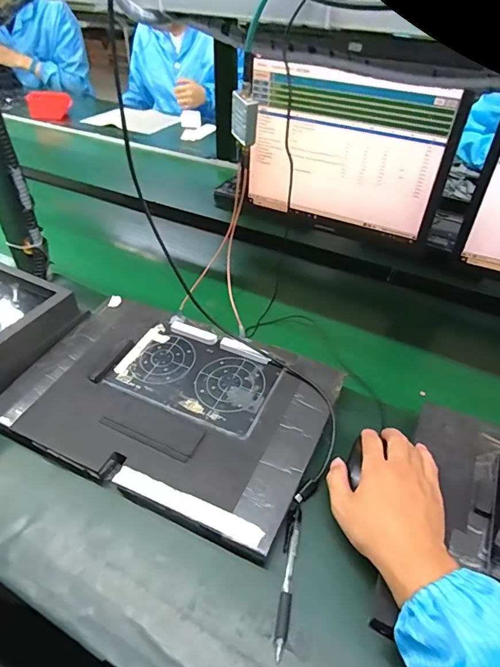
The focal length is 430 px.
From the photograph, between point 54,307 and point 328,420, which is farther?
point 54,307

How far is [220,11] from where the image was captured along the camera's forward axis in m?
0.40

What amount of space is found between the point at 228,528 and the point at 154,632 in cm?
10.8

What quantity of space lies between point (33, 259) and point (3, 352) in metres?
0.23

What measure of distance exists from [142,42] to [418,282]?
1.42 m

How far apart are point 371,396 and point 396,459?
0.492 feet

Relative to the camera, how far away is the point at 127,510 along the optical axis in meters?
0.47

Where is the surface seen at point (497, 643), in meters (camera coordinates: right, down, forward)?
(0.175, 0.218, 0.305)

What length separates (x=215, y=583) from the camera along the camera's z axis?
41.9 centimetres

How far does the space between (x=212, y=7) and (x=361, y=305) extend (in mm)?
634

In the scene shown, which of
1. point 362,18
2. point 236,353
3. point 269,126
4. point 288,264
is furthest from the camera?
point 288,264

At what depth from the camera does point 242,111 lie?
1.392 ft

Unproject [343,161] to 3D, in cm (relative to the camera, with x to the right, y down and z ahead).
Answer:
(16.2, -29.5, 74.3)

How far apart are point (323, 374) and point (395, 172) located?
37.5cm

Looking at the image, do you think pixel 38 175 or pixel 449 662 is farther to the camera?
pixel 38 175

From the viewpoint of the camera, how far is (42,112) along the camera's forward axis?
145.9cm

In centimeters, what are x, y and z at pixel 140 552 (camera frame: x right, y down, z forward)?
(-11.1, 22.3, 43.9)

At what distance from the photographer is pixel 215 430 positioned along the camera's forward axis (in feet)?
1.68

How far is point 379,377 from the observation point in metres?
0.85

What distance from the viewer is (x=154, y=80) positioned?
1.61m

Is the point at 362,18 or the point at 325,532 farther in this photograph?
the point at 325,532

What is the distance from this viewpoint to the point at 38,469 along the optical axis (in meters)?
0.51

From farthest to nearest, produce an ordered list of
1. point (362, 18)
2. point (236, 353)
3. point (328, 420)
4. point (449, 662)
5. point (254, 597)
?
point (236, 353) > point (328, 420) > point (254, 597) > point (362, 18) > point (449, 662)
